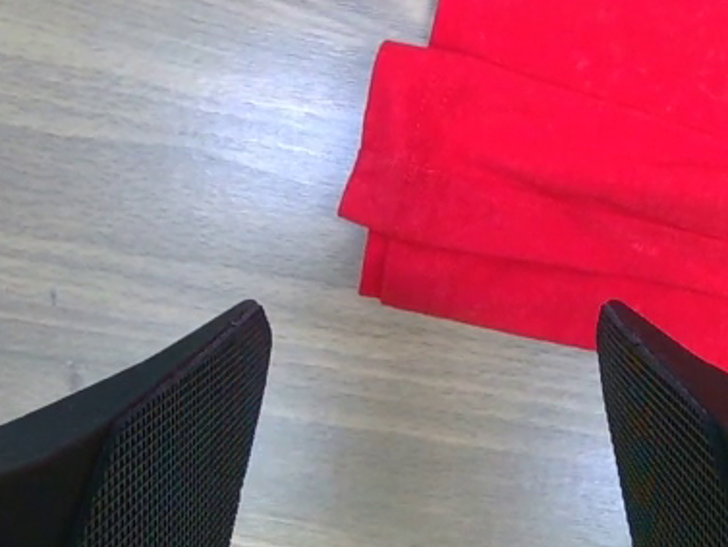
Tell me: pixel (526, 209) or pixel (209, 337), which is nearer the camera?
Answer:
Pixel (209, 337).
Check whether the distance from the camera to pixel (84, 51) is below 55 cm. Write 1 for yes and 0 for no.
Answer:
1
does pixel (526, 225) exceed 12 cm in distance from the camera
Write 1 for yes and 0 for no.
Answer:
1
